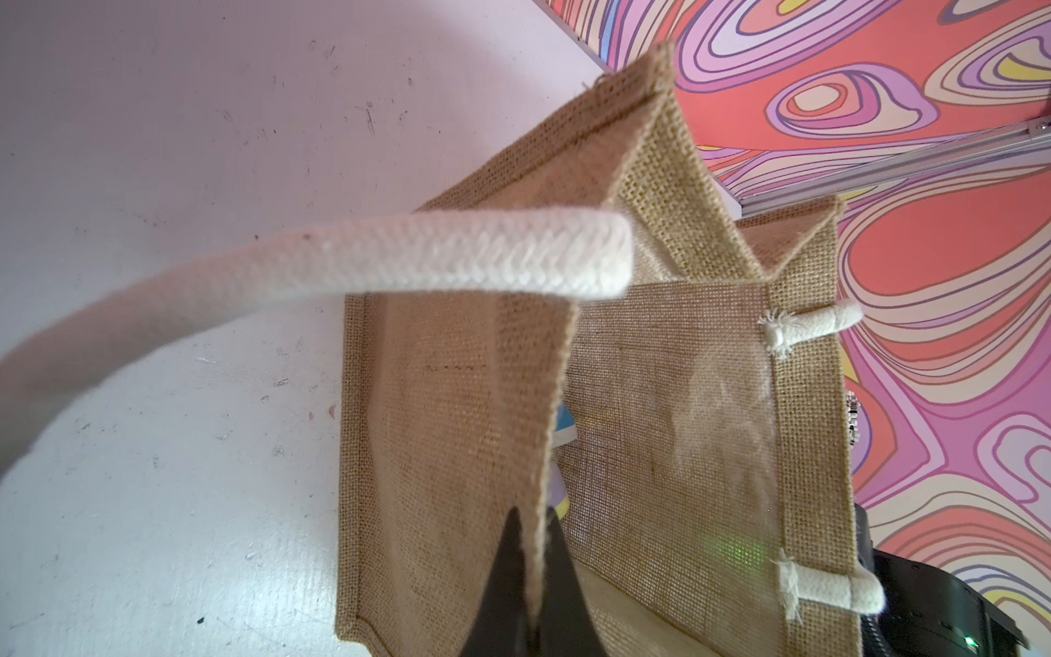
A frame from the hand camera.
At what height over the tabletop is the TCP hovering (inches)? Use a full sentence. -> To bring its tips level with the tabletop, the hand must descend 7.8 inches.
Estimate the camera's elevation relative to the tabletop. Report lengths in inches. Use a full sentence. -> The camera is 10.7 inches above the tabletop.
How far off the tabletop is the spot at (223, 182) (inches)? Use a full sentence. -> Measured up from the tabletop, the spot at (223, 182) is at 0.0 inches.
